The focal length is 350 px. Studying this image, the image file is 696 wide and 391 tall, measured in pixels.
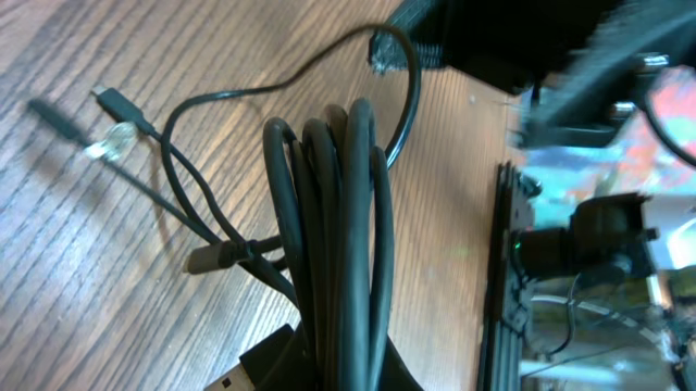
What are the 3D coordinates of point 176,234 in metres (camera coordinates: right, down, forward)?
(-0.108, 0.024, 0.220)

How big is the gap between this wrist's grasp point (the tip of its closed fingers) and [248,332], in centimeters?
16.6

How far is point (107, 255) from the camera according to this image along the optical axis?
0.194 m

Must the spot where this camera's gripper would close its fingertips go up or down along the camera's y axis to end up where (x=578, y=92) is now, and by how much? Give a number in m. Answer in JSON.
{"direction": "up", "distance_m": 0.073}

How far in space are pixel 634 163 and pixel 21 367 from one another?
1.222 metres

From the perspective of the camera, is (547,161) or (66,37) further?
(547,161)

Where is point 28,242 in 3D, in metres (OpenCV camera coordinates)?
(-0.159, 0.023, 0.174)

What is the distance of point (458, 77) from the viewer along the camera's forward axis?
52.8cm

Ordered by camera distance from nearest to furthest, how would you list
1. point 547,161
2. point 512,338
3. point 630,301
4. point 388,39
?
1. point 388,39
2. point 512,338
3. point 547,161
4. point 630,301

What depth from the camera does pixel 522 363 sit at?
0.420 m

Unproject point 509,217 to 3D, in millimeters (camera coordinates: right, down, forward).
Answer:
(219, 30, 482)

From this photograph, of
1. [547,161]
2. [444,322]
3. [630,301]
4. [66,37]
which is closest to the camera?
[66,37]

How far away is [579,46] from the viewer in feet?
0.576

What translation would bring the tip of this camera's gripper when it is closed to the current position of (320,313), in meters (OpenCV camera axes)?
(-0.005, -0.011, -0.026)

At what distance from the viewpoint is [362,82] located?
0.376 meters

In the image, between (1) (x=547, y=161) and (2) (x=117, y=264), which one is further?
(1) (x=547, y=161)

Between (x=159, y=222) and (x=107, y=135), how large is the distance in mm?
59

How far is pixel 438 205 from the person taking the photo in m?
0.418

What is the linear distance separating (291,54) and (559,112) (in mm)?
246

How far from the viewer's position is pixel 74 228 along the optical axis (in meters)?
0.186

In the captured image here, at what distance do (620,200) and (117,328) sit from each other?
0.464 metres

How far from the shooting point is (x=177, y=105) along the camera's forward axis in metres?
0.238

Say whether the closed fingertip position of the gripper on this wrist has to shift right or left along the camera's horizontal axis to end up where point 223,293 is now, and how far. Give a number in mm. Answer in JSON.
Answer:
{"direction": "left", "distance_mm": 81}

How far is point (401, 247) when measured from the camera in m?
0.358

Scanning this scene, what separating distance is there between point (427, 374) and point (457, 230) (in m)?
0.169

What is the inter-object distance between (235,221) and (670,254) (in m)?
0.401

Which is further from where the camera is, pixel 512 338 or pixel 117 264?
pixel 512 338
